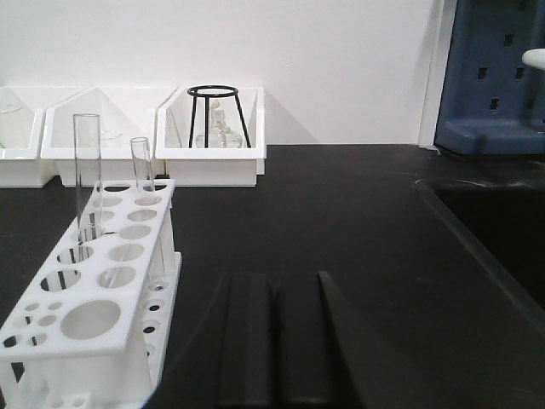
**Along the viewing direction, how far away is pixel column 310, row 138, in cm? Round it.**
84 cm

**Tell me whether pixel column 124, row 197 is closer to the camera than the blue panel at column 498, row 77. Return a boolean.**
True

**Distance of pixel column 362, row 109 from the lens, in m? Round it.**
0.82 m

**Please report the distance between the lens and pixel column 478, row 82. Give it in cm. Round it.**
78 cm

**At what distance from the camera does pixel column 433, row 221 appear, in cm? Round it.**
55 cm

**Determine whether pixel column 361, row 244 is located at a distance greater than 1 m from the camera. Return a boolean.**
False

